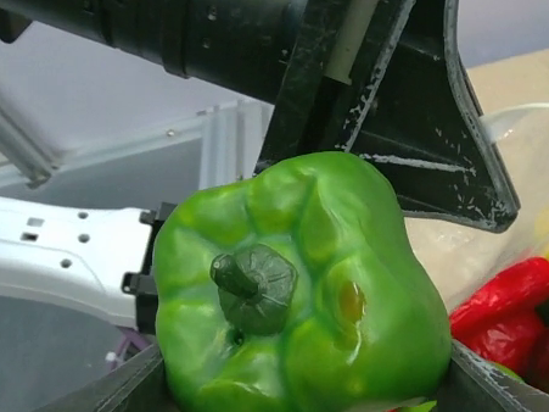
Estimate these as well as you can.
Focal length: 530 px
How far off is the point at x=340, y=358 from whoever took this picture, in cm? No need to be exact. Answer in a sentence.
The camera sees the point at x=340, y=358 at a depth of 10cm.
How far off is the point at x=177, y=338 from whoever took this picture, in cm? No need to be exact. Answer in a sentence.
The camera sees the point at x=177, y=338 at a depth of 12cm.
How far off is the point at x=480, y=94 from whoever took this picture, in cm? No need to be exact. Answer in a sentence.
The camera sees the point at x=480, y=94 at a depth of 53cm.
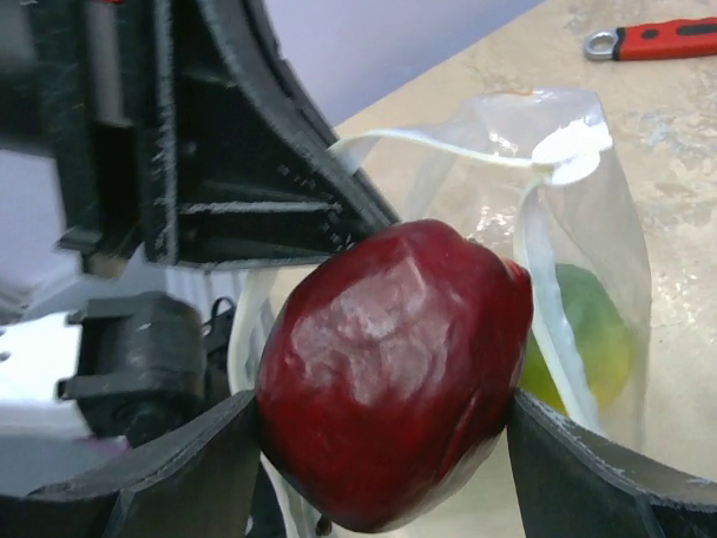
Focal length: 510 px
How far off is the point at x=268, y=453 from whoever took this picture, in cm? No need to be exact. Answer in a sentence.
The camera sees the point at x=268, y=453 at a depth of 14cm.
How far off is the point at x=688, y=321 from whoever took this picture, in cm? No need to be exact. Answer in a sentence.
The camera sees the point at x=688, y=321 at a depth of 32cm.
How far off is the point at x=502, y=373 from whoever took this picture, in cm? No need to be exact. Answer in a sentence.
The camera sees the point at x=502, y=373 at a depth of 13cm.
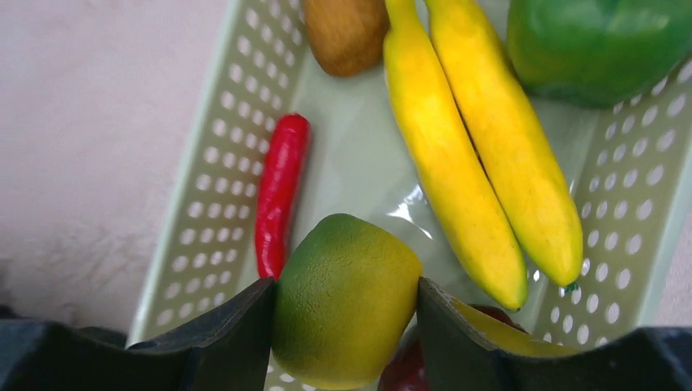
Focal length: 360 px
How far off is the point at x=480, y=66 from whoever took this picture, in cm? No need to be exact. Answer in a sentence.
The camera sees the point at x=480, y=66 at a depth of 18cm.
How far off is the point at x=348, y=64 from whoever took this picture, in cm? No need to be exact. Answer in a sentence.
The camera sees the point at x=348, y=64 at a depth of 21cm.
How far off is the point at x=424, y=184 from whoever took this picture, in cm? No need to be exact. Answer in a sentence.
The camera sees the point at x=424, y=184 at a depth of 20cm.
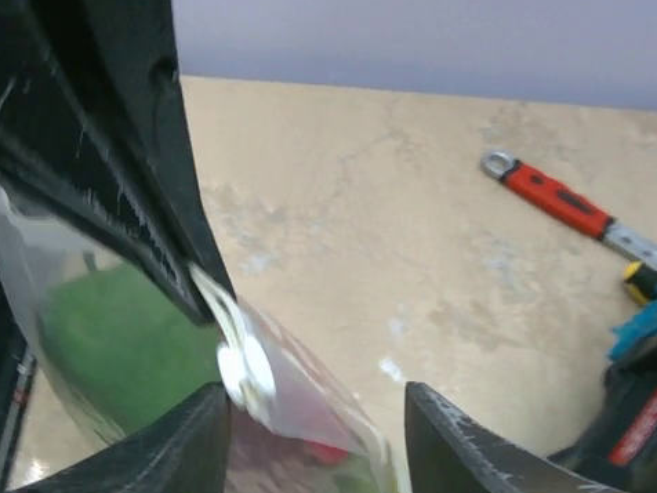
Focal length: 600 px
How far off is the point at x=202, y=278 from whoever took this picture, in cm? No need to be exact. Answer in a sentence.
The camera sees the point at x=202, y=278 at a depth of 17cm.
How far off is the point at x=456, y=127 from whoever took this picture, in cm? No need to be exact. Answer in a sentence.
The camera sees the point at x=456, y=127 at a depth of 62cm.
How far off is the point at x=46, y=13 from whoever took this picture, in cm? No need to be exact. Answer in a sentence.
The camera sees the point at x=46, y=13 at a depth of 12cm.
